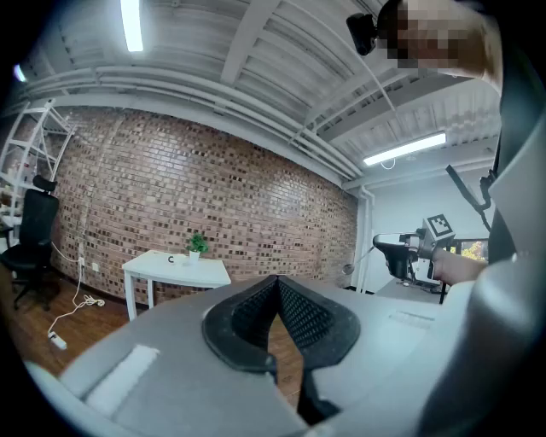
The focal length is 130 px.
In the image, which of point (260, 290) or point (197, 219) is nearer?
point (260, 290)

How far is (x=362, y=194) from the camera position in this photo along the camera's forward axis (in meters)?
2.532

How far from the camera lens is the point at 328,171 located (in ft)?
8.003

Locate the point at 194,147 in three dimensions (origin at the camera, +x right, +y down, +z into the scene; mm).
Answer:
(-966, -830, 1299)

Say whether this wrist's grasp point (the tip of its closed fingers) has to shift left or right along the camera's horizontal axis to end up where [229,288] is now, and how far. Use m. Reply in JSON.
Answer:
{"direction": "left", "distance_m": 0.041}

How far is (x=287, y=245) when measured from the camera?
1.865 meters

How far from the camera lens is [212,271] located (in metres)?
1.006

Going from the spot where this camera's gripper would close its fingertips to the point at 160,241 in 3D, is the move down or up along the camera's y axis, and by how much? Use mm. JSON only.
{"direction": "down", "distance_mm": 224}

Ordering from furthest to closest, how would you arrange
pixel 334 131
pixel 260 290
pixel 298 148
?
pixel 298 148 > pixel 334 131 > pixel 260 290

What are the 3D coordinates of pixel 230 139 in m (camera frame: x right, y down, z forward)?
(-0.591, -1.021, 1.521)

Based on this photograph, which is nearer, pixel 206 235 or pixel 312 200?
pixel 206 235

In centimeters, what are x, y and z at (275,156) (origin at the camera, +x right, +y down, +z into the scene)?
(0.1, -90.2, 185.0)

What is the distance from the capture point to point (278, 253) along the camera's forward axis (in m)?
1.782

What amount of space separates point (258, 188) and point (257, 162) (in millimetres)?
369

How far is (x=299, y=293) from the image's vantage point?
0.257 feet

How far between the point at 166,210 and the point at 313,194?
2.140 metres

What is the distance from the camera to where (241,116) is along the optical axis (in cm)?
134.9

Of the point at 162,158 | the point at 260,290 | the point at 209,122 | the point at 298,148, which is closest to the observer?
the point at 260,290

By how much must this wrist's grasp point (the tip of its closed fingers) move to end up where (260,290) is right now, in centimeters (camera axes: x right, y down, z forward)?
(-1.8, 0.0, -2.6)

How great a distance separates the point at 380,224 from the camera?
231.8cm

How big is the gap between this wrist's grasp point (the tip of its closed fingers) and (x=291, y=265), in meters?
1.912

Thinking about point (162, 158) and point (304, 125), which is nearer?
point (162, 158)

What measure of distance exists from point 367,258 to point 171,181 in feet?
12.083

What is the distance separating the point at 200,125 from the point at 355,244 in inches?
151.11

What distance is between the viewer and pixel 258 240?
64.77 inches

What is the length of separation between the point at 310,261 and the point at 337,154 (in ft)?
5.968

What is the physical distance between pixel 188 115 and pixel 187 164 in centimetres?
71.7
